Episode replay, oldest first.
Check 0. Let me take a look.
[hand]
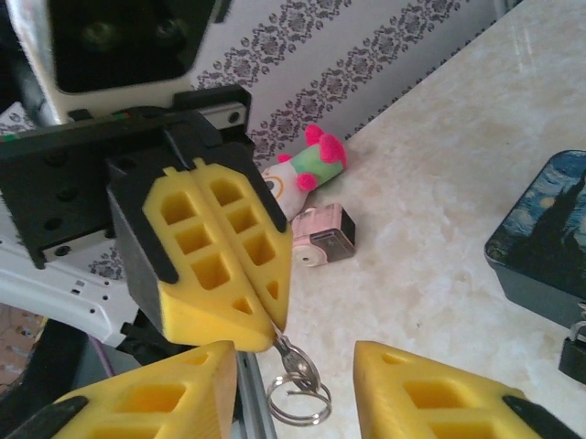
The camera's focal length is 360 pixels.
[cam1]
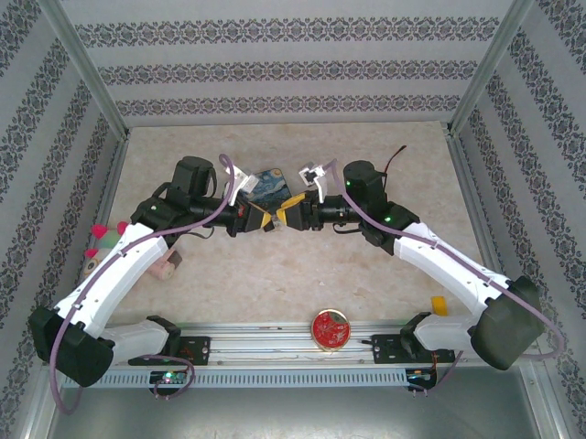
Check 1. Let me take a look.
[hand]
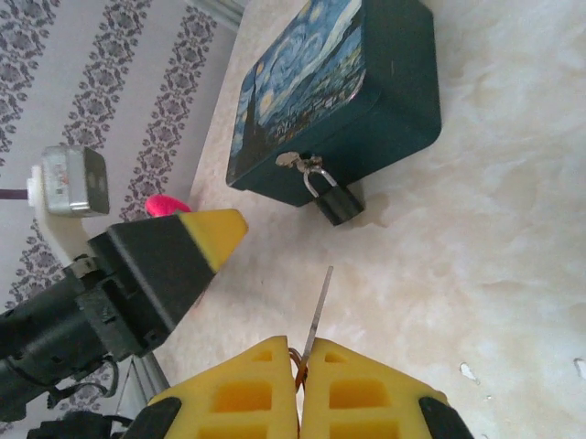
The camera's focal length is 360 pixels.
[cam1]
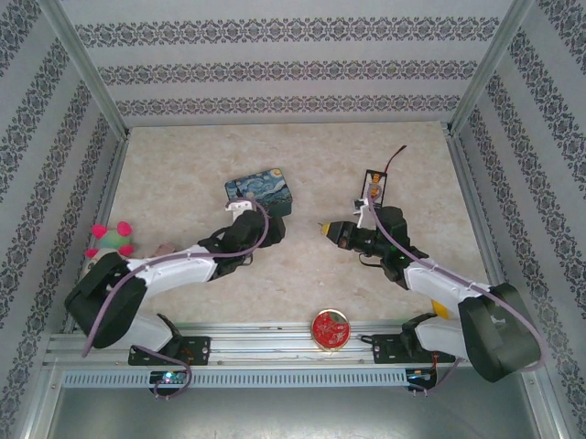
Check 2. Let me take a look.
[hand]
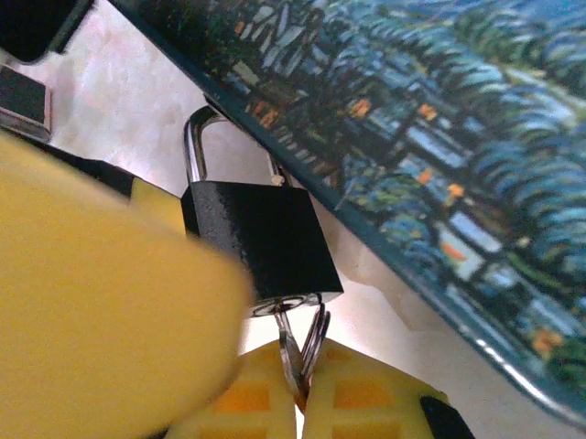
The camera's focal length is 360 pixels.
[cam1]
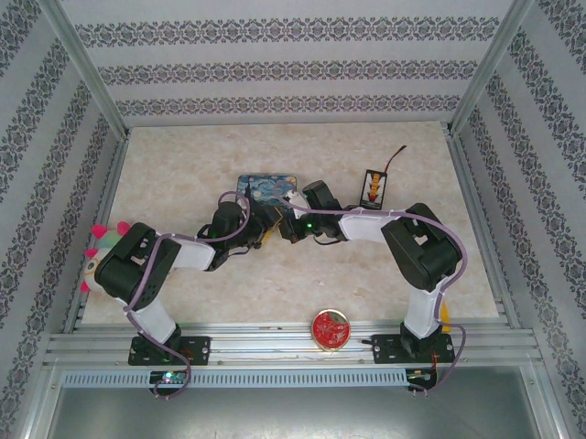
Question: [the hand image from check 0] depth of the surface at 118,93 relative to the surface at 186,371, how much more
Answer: 5.3 centimetres

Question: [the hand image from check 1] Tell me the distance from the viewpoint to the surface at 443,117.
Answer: 23.8 centimetres

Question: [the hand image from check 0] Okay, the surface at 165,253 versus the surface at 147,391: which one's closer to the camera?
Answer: the surface at 147,391

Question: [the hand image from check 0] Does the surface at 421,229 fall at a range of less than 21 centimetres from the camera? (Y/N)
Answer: N

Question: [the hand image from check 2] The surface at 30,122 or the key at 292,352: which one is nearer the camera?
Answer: the key at 292,352

